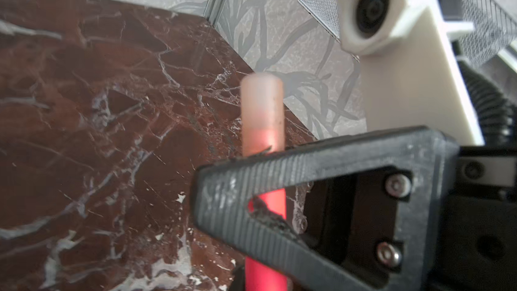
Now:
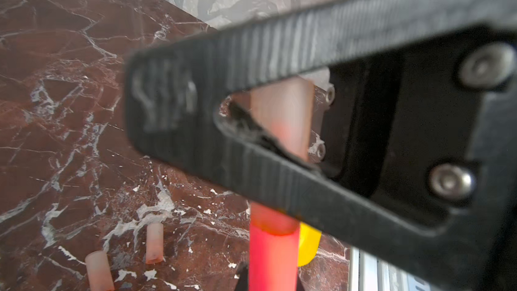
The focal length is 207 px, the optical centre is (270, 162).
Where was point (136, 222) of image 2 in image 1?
[148, 280]
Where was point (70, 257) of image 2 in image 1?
out of view
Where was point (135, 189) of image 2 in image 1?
[158, 238]
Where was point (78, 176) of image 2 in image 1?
[107, 204]
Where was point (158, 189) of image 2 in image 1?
[181, 244]
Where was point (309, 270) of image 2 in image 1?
out of view
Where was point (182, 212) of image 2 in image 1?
[198, 282]
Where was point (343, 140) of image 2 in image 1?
moved
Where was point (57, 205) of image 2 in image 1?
[73, 234]
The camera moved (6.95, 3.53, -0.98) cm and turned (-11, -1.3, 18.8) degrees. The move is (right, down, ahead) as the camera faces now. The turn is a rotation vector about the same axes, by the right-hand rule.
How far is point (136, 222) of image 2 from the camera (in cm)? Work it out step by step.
In image 1: (148, 280)
Lens distortion: small, but non-square pixels can throw off triangulation
Depth ≈ 22.7 cm
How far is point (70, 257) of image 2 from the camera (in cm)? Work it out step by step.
In image 1: out of view, so can't triangulate
Depth ≈ 19.2 cm
